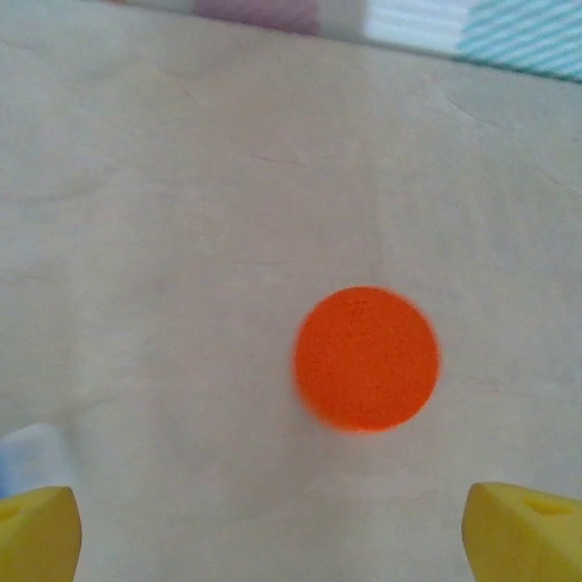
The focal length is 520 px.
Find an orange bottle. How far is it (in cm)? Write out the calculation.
Position in the image: (366, 358)
Edge pixels: (292, 358), (439, 358)
Size in pixels = 439 - 292 = 147 px
Actual size: about 5.0 cm
Distance from the camera = focal length * actual size / size in pixels = 520 * 5.0 / 147 = 17.7 cm
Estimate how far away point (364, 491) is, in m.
0.274
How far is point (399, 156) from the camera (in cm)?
31.3
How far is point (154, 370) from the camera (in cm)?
29.7
